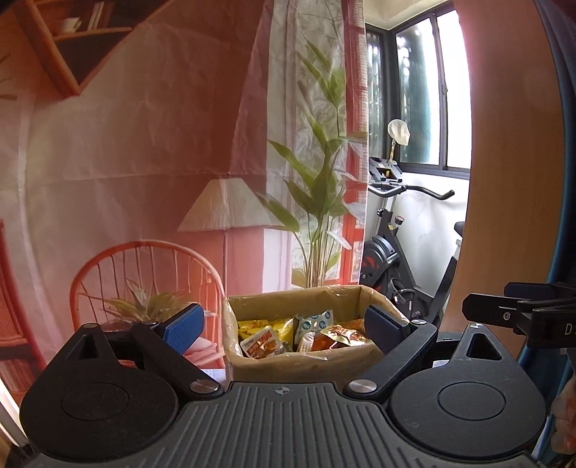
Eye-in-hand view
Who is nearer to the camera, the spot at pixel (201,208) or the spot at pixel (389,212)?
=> spot at pixel (201,208)
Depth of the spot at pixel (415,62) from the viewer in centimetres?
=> 154.9
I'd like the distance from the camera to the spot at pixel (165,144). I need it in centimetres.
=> 50.7
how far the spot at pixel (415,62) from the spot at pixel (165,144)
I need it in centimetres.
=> 204.7
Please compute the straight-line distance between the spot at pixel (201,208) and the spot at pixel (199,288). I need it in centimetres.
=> 19.7
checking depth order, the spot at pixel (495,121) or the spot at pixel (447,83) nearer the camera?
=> spot at pixel (495,121)
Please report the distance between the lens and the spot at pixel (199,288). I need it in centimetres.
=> 63.4
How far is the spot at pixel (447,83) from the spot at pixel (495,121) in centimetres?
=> 124.6
